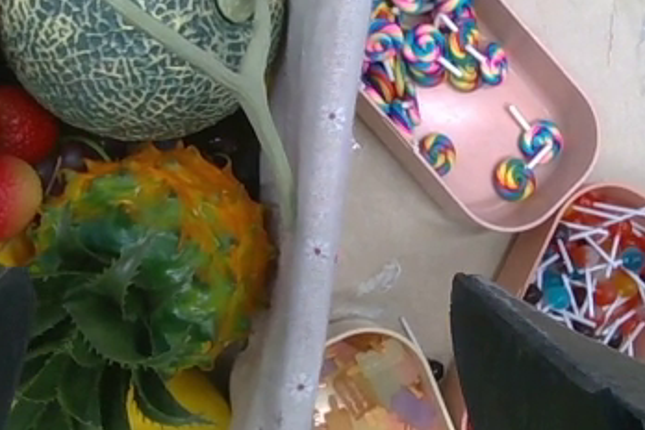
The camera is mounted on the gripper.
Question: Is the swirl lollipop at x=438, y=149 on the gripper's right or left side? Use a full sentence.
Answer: To grasp the swirl lollipop at x=438, y=149, the jaws have to slide right.

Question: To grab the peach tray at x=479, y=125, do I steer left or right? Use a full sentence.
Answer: In the photo, the peach tray at x=479, y=125 is found to the right of the gripper.

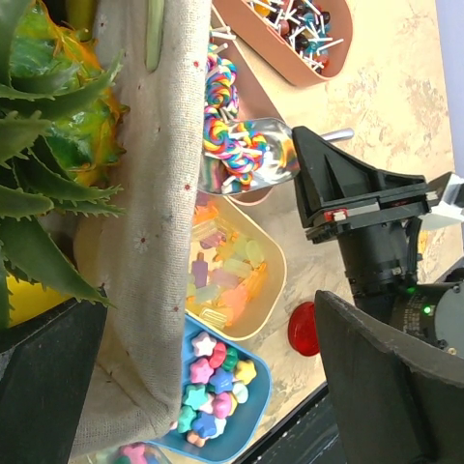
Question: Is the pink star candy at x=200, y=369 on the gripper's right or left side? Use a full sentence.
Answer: To grasp the pink star candy at x=200, y=369, the jaws have to slide left.

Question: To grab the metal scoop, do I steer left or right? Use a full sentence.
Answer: In the photo, the metal scoop is found to the right of the gripper.

